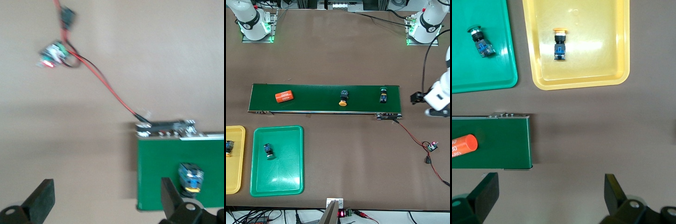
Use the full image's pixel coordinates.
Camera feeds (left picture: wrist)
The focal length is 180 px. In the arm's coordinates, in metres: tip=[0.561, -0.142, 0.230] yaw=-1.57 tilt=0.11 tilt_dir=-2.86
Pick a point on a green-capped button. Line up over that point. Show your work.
Green-capped button: pixel (190, 177)
Going straight down, the gripper lands at: (111, 121)
Gap right in the picture ≈ 0.143 m
Gap up in the picture ≈ -0.088 m
Picture right, in the arm's axes = (cos(yaw), sin(yaw)) = (cos(-1.57), sin(-1.57)) = (0.001, -1.000)
Picture up, in the arm's axes = (-sin(yaw), cos(yaw)) = (1.000, 0.001)
Move = gap right × picture right + gap up × picture up = 0.143 × (0.001, -1.000) + (-0.088) × (1.000, 0.001) = (-0.088, -0.143) m
New position = tip + move = (0.561, -0.142) + (-0.088, -0.143) = (0.473, -0.285) m
Distance to move = √((-0.088)² + (-0.143)²) = 0.168 m
Lined up before moving (within 0.02 m)? 0.168 ≥ 0.02, so no
